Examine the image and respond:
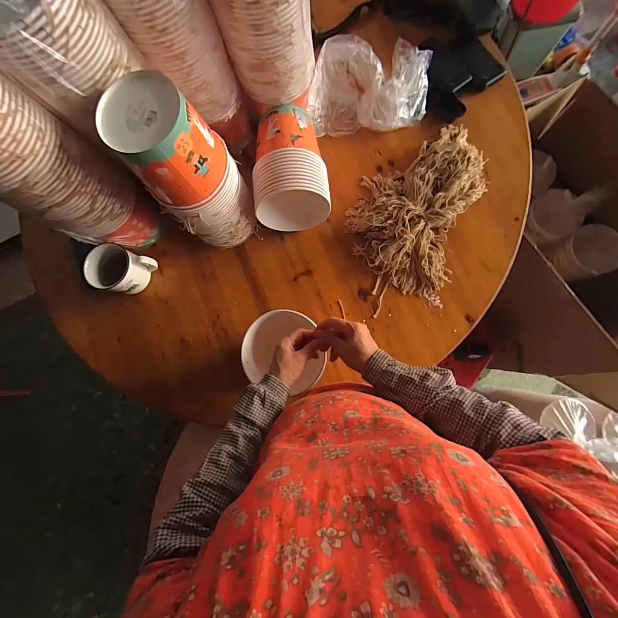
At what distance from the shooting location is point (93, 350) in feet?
2.51

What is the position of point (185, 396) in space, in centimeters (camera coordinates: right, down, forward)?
(-29.3, 20.6, 69.7)

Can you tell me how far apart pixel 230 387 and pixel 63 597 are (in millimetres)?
1723

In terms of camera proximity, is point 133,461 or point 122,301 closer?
point 122,301

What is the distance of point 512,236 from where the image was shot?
0.68 meters

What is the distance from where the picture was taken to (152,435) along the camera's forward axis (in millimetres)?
1445

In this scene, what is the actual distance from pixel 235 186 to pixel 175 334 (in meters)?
0.38

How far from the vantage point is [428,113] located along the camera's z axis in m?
0.72

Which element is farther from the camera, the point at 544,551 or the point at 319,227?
the point at 319,227

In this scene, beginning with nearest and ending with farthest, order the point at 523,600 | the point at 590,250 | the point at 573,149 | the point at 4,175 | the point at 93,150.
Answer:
the point at 523,600 < the point at 4,175 < the point at 93,150 < the point at 573,149 < the point at 590,250

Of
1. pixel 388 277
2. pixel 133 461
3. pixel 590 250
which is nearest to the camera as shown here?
pixel 388 277

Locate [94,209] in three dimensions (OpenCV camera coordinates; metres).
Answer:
(-0.405, -0.187, 0.555)

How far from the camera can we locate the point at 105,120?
42.5 cm

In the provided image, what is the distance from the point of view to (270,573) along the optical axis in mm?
201

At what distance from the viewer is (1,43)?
1.131 ft

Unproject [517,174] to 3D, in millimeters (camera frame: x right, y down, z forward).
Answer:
(496, -320, 700)

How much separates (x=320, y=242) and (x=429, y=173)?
0.29 metres

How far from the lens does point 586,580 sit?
169 millimetres

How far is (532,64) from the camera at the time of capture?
1360 mm

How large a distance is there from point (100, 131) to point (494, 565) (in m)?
0.64

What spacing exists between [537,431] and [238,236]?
645 mm

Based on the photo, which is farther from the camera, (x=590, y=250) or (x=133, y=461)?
(x=133, y=461)

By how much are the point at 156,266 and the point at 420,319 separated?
643 millimetres
